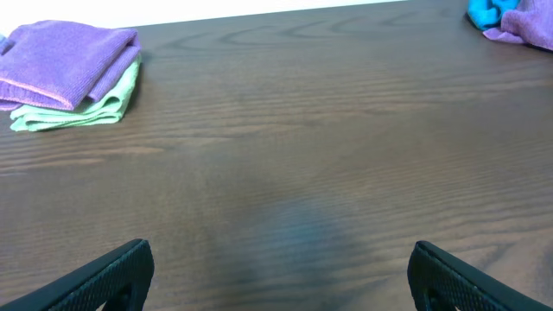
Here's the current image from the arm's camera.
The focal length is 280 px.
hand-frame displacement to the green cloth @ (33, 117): 27.5 centimeters to the left, then 2.6 centimeters down, then 22.7 centimeters forward
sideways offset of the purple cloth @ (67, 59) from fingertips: 25.0 centimeters to the left
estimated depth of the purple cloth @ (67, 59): 32.9 centimeters
